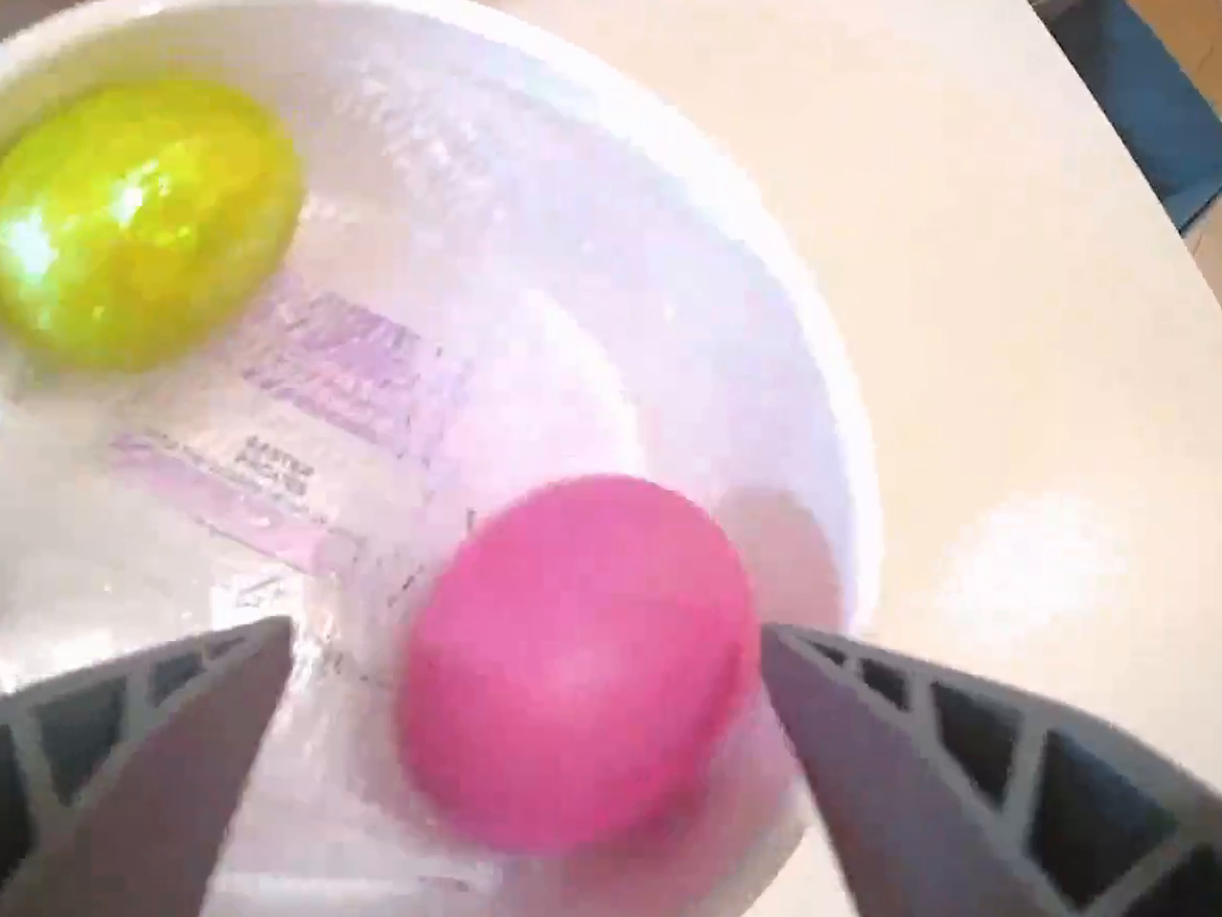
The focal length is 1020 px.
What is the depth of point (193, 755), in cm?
9.5
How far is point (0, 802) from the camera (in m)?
0.08
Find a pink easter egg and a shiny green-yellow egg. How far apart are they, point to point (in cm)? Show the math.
Pink easter egg: pixel (573, 663), depth ≈ 11.7 cm
Shiny green-yellow egg: pixel (138, 220), depth ≈ 12.0 cm
Gap across the image ≈ 7.3 cm
Depth gap = 12.0 − 11.7 = 0.3 cm
Straight-line distance = √(gap across the image² + depth gap²) = √(7.3² + 0.3²) = 7.3 cm
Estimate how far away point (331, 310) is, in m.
0.17
